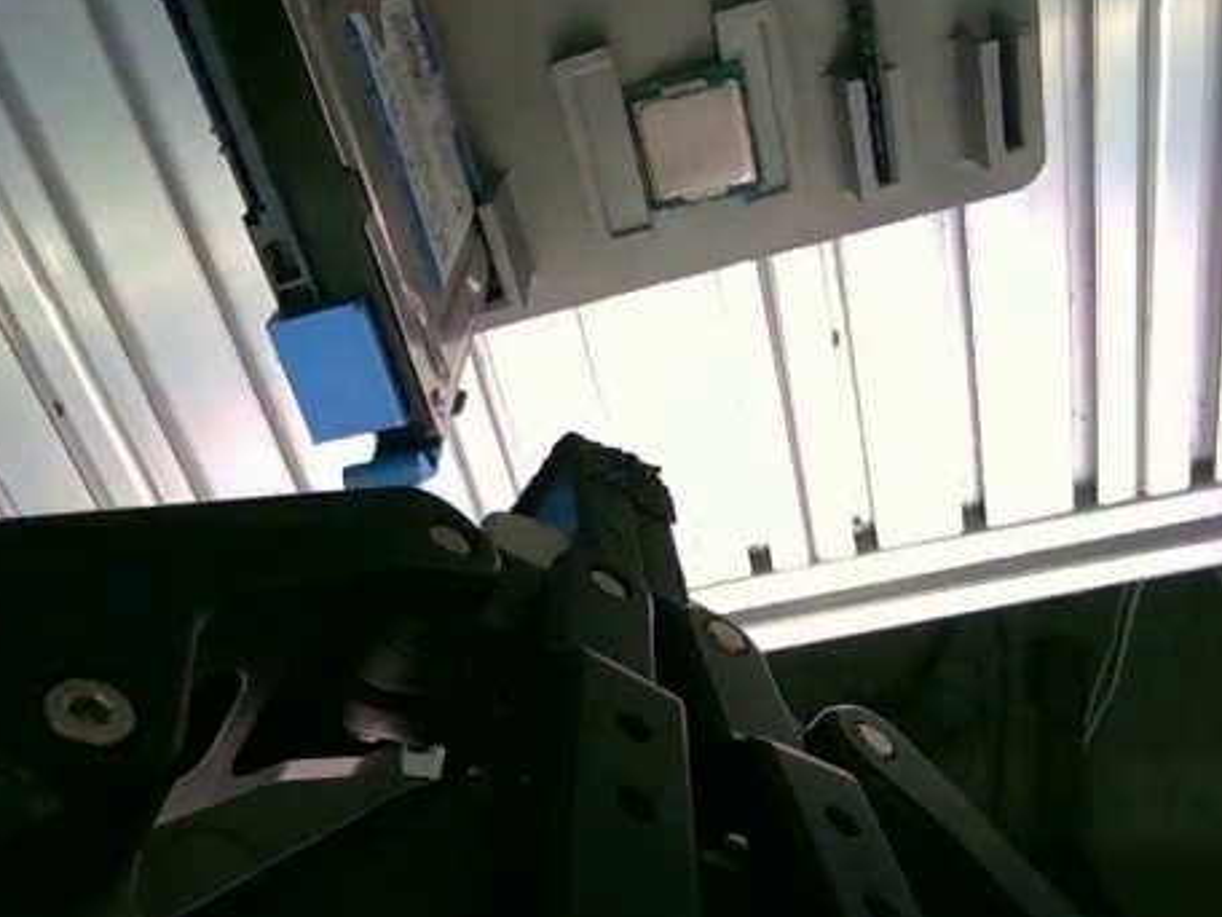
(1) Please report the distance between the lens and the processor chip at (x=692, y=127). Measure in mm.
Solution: approx. 312 mm
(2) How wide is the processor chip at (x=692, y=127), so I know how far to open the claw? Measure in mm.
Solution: approx. 31 mm
